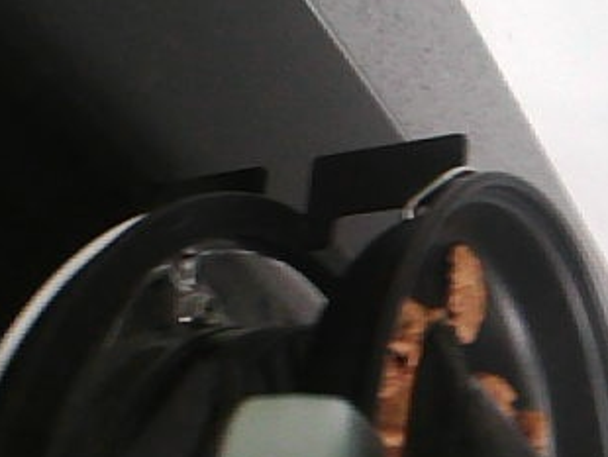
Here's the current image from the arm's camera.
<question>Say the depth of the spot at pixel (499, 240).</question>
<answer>The camera is 253 millimeters from the spot at pixel (499, 240).</answer>
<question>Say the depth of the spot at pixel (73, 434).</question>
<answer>The camera is 204 millimeters from the spot at pixel (73, 434).</answer>
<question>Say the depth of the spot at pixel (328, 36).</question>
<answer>The camera is 335 millimeters from the spot at pixel (328, 36).</answer>
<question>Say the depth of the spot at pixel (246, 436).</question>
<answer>The camera is 104 millimeters from the spot at pixel (246, 436).</answer>
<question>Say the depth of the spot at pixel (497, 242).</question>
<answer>The camera is 253 millimeters from the spot at pixel (497, 242).</answer>
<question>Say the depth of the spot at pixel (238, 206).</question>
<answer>The camera is 258 millimeters from the spot at pixel (238, 206).</answer>
